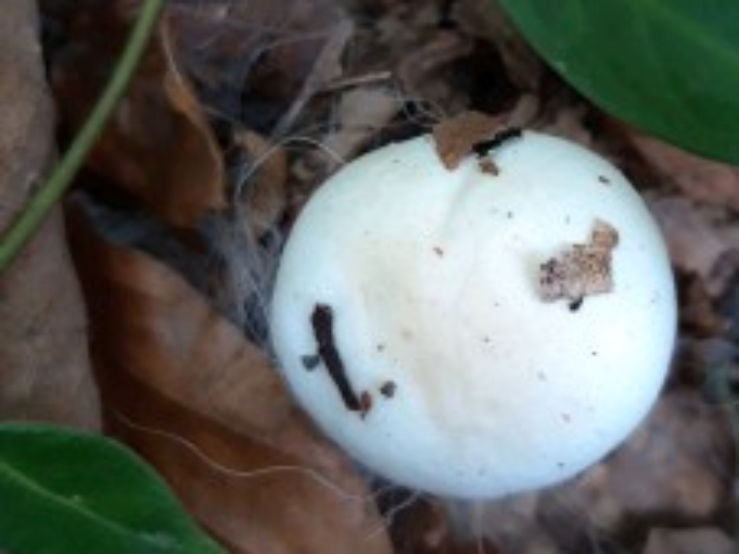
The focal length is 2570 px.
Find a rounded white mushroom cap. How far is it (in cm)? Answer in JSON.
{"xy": [476, 314], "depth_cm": 20.8}
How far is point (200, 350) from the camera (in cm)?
23.5
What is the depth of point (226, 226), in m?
0.24
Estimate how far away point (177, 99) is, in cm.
23.7
